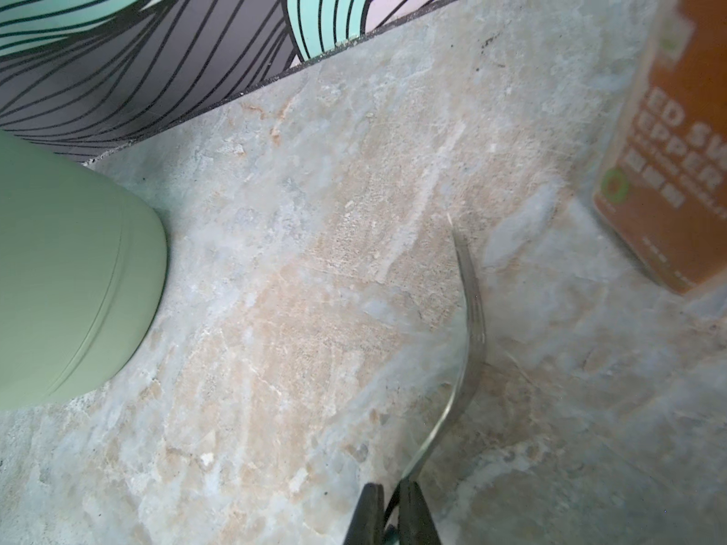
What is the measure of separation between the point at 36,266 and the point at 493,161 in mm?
210

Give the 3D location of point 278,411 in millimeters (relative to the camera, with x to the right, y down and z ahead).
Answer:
(-36, 56, 136)

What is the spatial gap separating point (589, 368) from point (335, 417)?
3.58 inches

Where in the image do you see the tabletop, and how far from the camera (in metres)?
[272,306], 0.148 metres

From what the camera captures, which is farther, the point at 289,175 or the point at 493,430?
the point at 289,175

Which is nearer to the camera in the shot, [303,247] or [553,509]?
[553,509]

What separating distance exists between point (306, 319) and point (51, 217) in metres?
0.138

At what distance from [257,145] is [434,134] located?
0.105m

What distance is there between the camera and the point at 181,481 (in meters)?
0.156

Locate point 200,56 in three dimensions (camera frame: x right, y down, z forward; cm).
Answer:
(-11.2, -13.9, 21.8)

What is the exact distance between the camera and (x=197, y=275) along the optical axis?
17.7cm

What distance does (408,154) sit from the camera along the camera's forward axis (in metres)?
0.129

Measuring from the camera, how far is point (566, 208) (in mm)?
98

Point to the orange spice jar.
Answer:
(720, 140)

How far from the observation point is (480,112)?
0.390 ft

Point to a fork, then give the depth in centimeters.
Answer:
(476,334), 10.4 centimeters

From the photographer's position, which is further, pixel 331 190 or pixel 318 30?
pixel 318 30

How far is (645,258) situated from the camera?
81mm

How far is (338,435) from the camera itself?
4.79 inches

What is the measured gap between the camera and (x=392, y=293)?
122 millimetres
